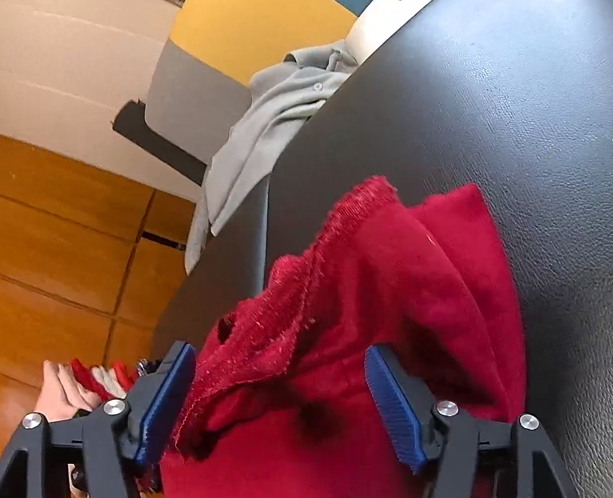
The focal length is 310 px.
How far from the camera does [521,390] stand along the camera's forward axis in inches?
3.88

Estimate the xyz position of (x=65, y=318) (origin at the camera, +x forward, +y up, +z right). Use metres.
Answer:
(0.928, -0.273, -0.966)

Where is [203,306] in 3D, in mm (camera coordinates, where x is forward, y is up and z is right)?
(553, -109, -196)

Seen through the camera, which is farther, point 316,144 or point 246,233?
point 246,233

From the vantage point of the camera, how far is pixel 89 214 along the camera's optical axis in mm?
1207

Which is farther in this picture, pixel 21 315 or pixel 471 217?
pixel 21 315

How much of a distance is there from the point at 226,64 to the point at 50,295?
44.02 inches

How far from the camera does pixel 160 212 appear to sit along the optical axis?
58.57 inches

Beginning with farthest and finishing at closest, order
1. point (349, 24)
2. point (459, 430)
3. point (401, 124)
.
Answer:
point (349, 24), point (401, 124), point (459, 430)

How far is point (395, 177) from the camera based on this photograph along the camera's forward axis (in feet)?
0.760

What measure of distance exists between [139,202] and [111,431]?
1641mm

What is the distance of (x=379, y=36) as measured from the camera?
0.501m

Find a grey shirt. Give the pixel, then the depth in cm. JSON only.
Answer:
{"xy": [269, 125], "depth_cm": 70.5}

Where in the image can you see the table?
(527, 90)

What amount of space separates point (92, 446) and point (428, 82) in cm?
30.8

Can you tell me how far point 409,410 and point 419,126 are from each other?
8.54 inches

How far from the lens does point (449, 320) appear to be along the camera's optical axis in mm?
101

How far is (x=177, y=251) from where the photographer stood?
4.694ft

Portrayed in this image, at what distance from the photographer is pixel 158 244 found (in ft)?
4.550
